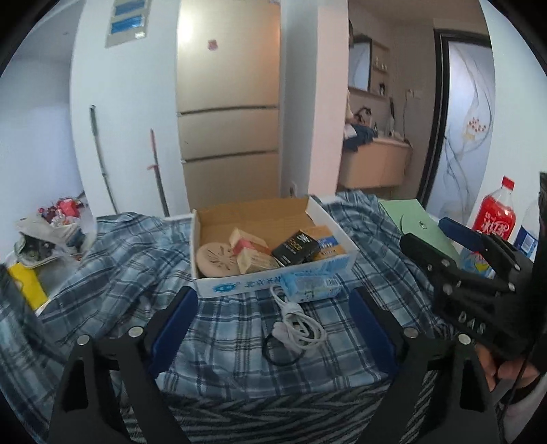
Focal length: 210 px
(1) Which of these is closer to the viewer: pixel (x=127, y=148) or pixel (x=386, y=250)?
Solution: Pixel (x=386, y=250).
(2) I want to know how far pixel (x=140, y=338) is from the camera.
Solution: Approximately 6.2 centimeters.
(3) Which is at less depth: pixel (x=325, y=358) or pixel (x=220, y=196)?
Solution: Pixel (x=325, y=358).
